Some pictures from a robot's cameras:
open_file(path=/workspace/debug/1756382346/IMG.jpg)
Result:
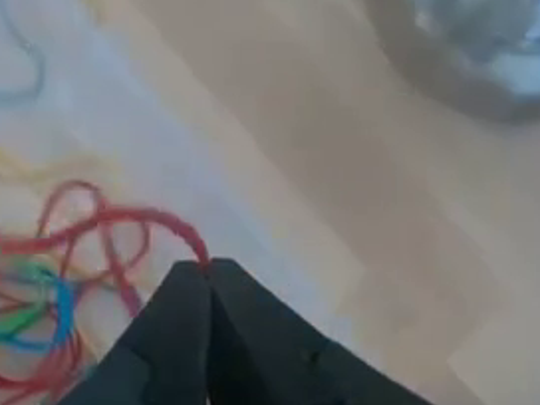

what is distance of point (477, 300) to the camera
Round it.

About 13 inches.

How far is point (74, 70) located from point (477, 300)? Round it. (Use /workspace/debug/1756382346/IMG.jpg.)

About 8 inches.

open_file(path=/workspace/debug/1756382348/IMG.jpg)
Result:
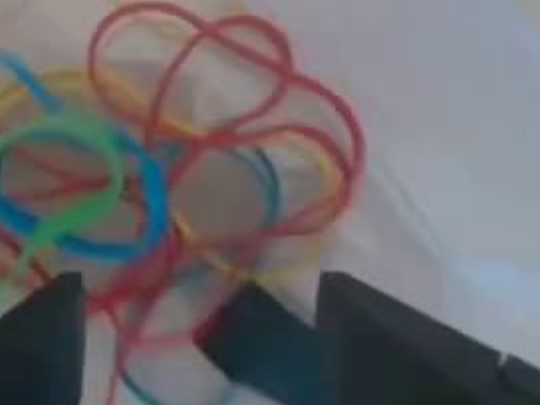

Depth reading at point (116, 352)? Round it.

About 7 inches.

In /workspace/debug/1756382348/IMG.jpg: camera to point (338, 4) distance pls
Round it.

About 7 inches.

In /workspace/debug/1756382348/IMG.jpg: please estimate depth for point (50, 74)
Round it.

About 6 inches.

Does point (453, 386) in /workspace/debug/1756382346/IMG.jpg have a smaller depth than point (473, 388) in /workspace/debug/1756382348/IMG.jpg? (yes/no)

No.

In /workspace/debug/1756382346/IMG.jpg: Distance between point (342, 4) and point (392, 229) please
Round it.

About 5 inches.

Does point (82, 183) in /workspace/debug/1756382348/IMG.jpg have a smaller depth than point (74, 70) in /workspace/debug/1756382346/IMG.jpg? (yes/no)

Yes.

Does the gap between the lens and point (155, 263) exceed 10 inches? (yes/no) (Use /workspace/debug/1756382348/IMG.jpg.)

No.

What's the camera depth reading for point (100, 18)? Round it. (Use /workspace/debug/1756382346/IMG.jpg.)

About 12 inches.

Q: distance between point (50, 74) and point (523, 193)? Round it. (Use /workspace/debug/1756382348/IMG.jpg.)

About 5 inches.

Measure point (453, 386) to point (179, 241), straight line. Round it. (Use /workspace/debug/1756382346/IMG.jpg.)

About 5 inches.

